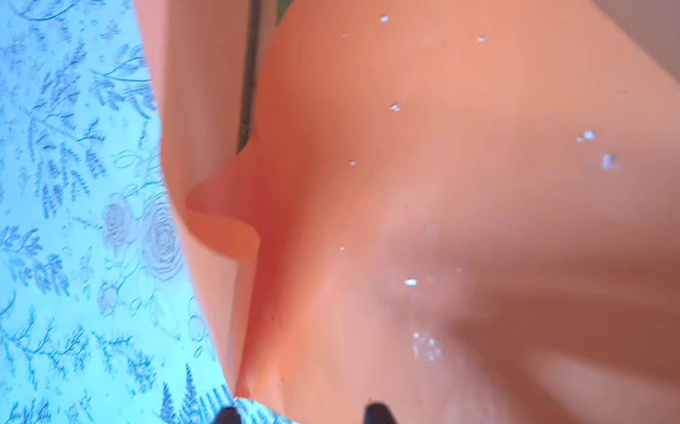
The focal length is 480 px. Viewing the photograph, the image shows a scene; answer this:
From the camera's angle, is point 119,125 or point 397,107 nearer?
point 397,107

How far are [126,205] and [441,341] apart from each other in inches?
7.16

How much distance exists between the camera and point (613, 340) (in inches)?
3.99

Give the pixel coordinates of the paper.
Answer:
(514, 189)

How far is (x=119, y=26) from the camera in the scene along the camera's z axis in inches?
9.63

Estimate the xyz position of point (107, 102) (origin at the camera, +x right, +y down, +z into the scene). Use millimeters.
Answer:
(-129, -57, 250)

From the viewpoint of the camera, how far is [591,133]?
9.5 cm

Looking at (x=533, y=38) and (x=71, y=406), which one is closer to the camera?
(x=533, y=38)

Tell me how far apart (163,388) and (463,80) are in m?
0.190

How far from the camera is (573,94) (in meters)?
0.095

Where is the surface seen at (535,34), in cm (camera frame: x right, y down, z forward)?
(3.9, -3.4, 9.7)

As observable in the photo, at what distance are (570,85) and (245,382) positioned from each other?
14.1 cm

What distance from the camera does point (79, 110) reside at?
266 mm

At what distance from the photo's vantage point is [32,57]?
30.2 centimetres

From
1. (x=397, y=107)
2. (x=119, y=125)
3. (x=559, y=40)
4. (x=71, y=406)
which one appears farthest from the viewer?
(x=71, y=406)

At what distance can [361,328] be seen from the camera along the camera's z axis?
138 mm

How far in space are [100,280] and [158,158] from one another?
7.7cm

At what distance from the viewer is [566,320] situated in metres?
0.105
